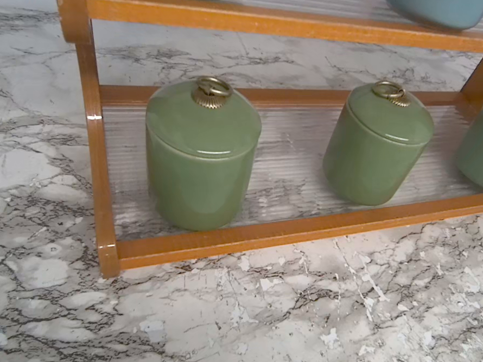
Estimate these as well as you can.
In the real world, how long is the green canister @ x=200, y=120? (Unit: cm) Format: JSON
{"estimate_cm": 9.7}
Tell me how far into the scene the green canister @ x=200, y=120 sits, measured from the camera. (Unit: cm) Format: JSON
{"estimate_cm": 21.8}
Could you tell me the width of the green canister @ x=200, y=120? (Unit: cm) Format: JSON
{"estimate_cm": 6.8}
